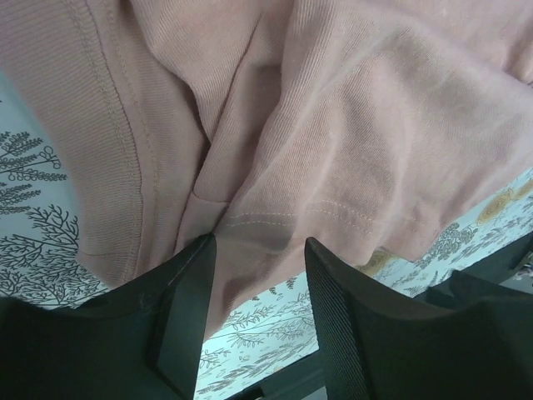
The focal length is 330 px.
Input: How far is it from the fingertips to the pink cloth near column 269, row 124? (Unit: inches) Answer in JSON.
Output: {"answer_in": 2.4}
